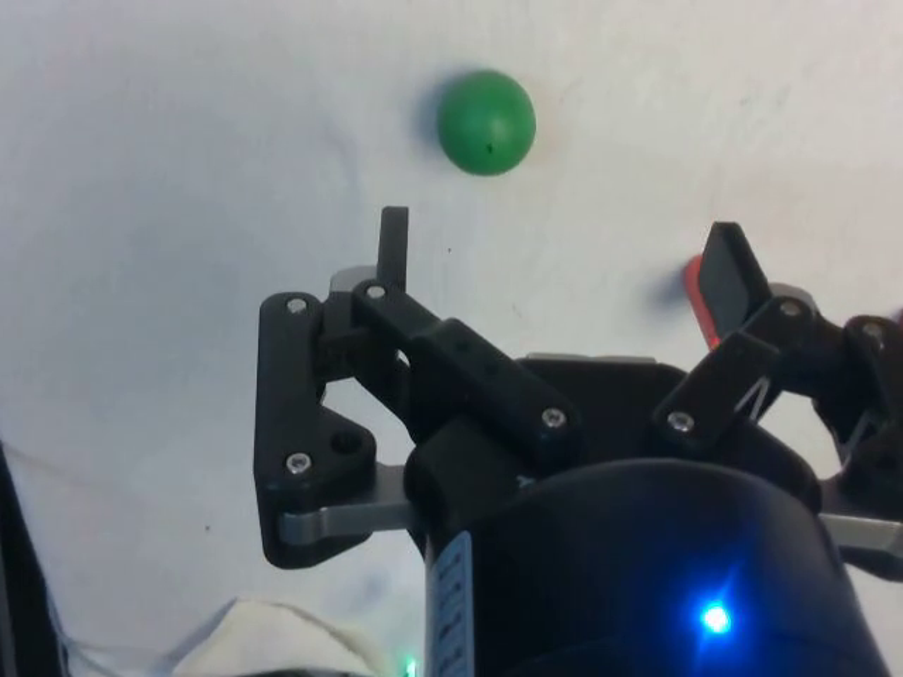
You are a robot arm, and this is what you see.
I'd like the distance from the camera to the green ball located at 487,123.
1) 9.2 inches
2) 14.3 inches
2
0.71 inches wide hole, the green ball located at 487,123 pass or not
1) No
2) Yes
1
